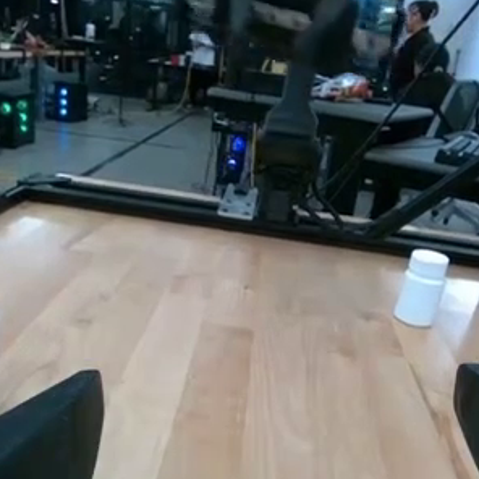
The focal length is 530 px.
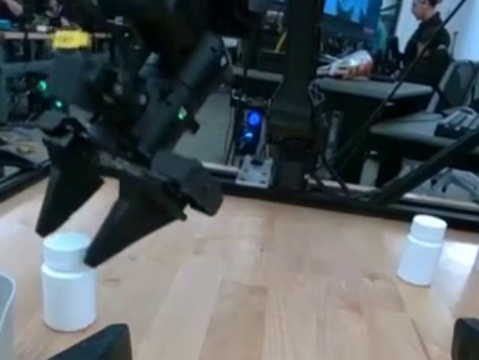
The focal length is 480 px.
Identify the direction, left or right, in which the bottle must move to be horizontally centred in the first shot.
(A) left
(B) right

A

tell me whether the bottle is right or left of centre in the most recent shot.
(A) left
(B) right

A

